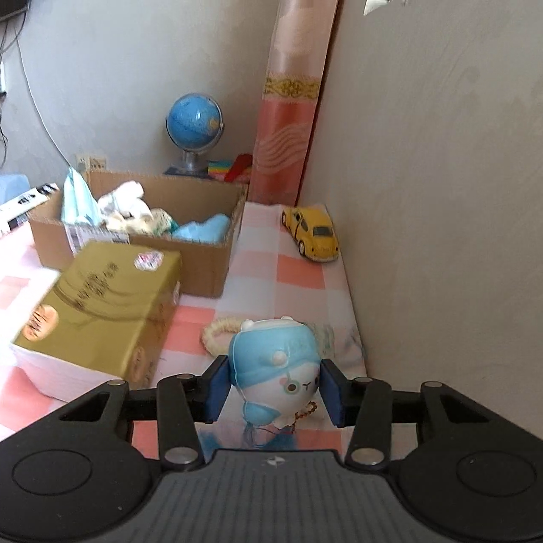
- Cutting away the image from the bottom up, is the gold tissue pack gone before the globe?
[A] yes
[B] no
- A
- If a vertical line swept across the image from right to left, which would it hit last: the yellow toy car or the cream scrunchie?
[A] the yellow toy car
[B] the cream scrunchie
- B
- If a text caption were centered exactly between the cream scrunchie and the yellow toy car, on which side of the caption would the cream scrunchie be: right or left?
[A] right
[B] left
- B
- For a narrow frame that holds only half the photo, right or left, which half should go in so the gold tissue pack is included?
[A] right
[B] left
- B
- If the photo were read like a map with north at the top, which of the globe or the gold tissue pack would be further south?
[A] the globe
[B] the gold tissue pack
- B
